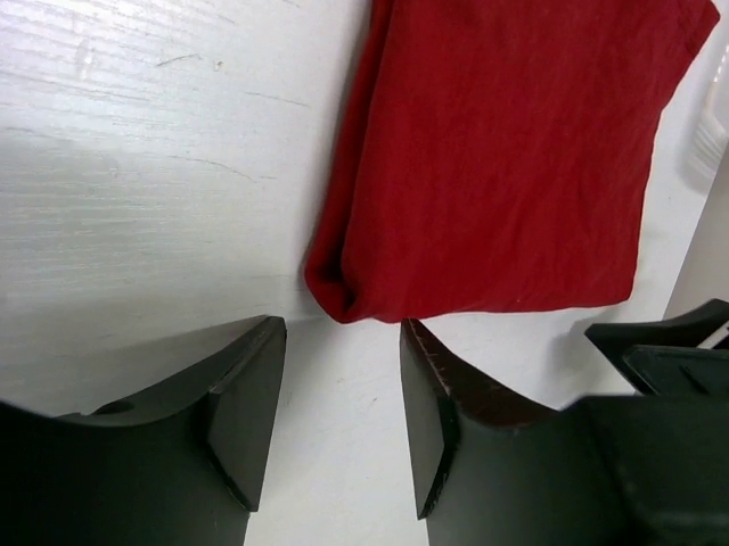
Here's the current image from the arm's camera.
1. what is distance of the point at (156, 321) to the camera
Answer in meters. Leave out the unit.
0.121
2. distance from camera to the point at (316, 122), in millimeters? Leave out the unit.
136
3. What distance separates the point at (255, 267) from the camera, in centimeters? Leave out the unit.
13.7
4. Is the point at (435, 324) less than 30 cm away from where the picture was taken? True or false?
true
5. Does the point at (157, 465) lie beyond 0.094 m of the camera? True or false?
false
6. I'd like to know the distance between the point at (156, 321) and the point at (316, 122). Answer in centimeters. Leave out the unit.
7.4
